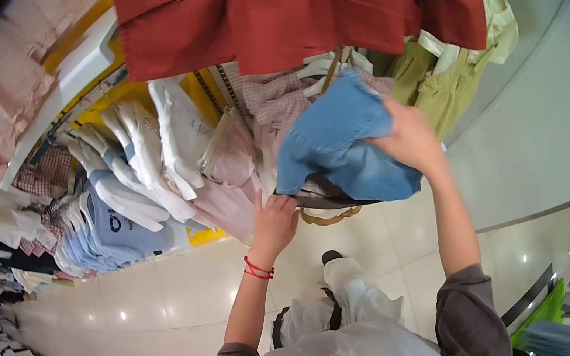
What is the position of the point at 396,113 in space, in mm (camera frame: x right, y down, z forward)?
(137, -84, 253)

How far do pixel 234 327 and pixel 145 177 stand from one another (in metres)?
0.332

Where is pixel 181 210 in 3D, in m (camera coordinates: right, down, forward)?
(-0.233, 0.067, 0.468)

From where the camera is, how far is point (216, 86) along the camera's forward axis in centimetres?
75.3

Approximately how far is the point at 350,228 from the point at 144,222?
115.7 cm

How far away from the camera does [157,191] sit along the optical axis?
408mm

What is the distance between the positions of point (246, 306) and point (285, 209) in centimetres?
18.5

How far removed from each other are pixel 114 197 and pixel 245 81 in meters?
0.436

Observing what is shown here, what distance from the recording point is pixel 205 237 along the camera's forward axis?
49.51 inches

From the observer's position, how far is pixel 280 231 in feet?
1.240

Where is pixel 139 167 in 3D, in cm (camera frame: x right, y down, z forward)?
(-29.6, -3.0, 39.4)

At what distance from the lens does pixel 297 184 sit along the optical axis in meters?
0.432

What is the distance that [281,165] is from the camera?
1.229ft

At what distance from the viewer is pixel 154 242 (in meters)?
1.022

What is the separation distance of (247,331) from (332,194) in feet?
1.635

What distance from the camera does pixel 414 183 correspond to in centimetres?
30.0

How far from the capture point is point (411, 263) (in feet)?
3.878
